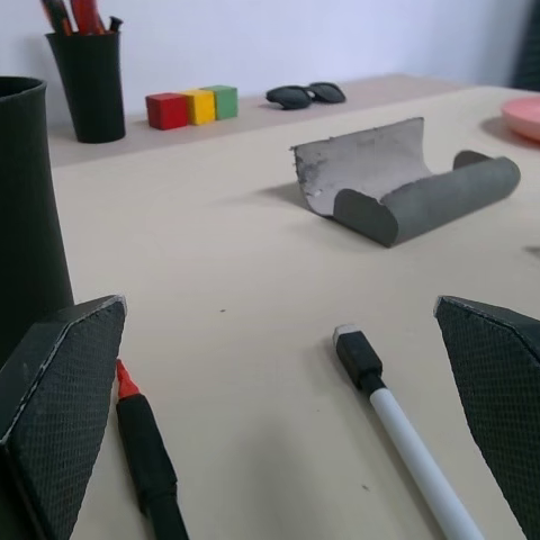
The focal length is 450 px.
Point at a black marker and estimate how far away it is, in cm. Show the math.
Pixel: (143, 450)
Edge pixels: (126, 457), (164, 447)
Apparent span = sqrt((164 - 126)^2 + (457 - 447)^2) = 39 px
Physical span: about 1.3 cm
Depth = focal length * physical span / apparent span = 450 * 1.3 / 39 = 15.0 cm
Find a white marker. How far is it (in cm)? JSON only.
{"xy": [408, 438], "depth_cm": 15.3}
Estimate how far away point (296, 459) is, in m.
0.152
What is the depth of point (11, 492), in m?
0.059
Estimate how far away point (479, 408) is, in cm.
8.5
